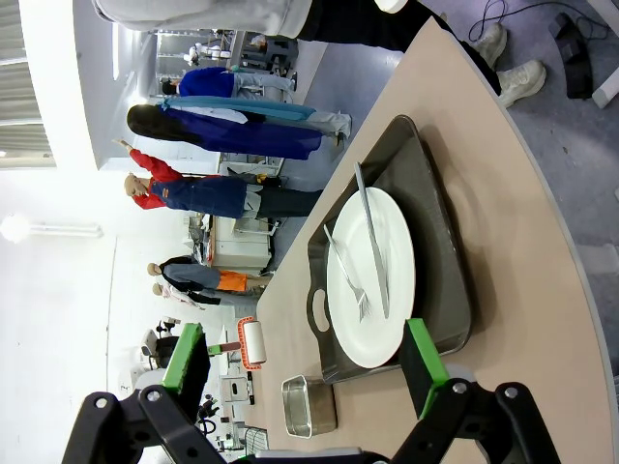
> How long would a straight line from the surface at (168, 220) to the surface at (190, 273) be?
Just about 160 centimeters.
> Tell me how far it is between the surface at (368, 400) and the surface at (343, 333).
Somewhere around 12 centimeters.
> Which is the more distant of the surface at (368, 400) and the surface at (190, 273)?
The surface at (190, 273) lies farther out.
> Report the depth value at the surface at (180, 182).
Looks like 241 centimeters.
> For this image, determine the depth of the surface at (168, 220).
Close to 541 centimeters.
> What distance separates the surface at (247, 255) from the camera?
The depth is 458 centimeters.
